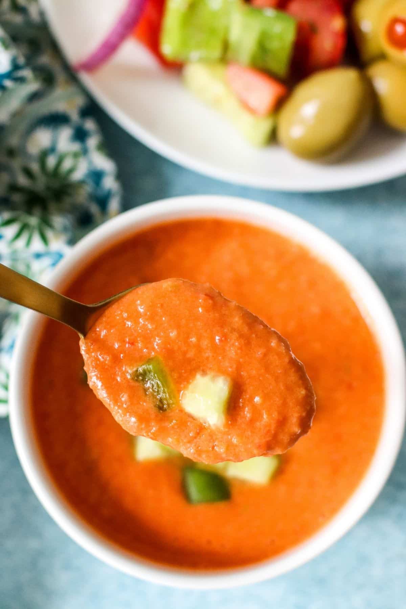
Q1. How far does the green pepper chunk seen at (156,383) lie from the point of view of this shot in millimeters? Reply in plain English.
A1. The green pepper chunk seen at (156,383) lies at roughly 188 millimetres from the camera.

Q2. Estimate how far the orange tomato soup seen at (157,485) lies from the green olive seen at (326,114) in the physical scene. Answer in millimeters. Reply in plain English.
A2. The green olive seen at (326,114) and the orange tomato soup seen at (157,485) sit about 99 millimetres from each other.

Q3. Give me the range from the camera to the orange tomato soup seen at (157,485). Answer in millimeters. Reply in plain English.
A3. From the viewpoint of this photo, the orange tomato soup seen at (157,485) is 231 millimetres away.

Q4. Could you work out the distance between the green pepper chunk seen at (156,383) and the spot at (48,58) in millimeters? Reply in plain English.
A4. Measured in 3D, the distance from the green pepper chunk seen at (156,383) to the spot at (48,58) is 108 millimetres.

Q5. Tell me the distance from the viewpoint to the spot at (97,263). Answer in millimeters. Reply in plain English.
A5. The estimated depth of the spot at (97,263) from the camera is 230 millimetres.

